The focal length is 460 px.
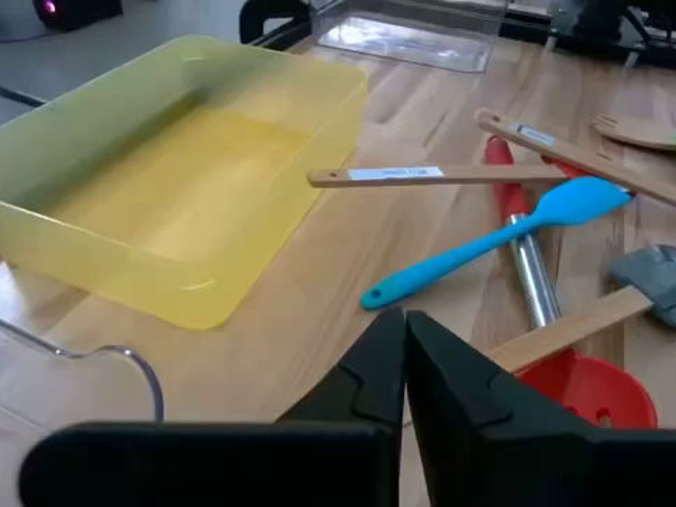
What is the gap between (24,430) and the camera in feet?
0.752

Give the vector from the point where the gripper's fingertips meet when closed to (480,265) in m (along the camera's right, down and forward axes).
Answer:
(0.085, -0.012, 0.208)

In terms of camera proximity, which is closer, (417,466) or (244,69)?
(417,466)

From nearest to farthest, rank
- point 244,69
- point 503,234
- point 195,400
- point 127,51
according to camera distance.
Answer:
point 195,400 < point 503,234 < point 244,69 < point 127,51

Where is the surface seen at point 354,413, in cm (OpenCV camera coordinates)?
(0.2, 2.1, 6.1)

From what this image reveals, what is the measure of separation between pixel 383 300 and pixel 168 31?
3374mm

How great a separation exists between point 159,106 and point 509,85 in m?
0.390

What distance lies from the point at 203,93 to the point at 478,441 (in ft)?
1.531

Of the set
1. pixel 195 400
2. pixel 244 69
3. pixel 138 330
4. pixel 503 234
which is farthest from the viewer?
pixel 244 69

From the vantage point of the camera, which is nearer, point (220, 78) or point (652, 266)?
point (652, 266)

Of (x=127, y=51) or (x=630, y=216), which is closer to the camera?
(x=630, y=216)

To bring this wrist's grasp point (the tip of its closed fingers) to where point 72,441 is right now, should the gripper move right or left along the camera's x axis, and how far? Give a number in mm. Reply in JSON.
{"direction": "left", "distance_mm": 36}

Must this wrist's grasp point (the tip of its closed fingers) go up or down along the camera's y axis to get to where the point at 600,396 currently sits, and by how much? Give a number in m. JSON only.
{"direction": "down", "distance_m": 0.049}

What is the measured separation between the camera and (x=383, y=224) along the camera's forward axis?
34.7 cm

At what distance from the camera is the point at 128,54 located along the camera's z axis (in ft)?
9.161

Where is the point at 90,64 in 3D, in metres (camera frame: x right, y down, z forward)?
(-1.410, -1.084, 2.670)

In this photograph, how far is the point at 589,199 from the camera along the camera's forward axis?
1.039 feet

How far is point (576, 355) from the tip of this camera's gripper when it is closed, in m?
0.179

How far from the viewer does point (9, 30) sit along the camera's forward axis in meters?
2.898

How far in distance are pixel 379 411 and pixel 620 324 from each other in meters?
0.281

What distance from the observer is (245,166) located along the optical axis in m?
0.400

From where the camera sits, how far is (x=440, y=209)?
0.362 meters

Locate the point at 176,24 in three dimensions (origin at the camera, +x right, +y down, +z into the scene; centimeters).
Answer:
(-109.9, -156.5, 316.8)

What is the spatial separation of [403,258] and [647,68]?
0.520 meters

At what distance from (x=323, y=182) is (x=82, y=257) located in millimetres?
146

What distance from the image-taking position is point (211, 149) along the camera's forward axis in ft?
1.368

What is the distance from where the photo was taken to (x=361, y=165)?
406 mm
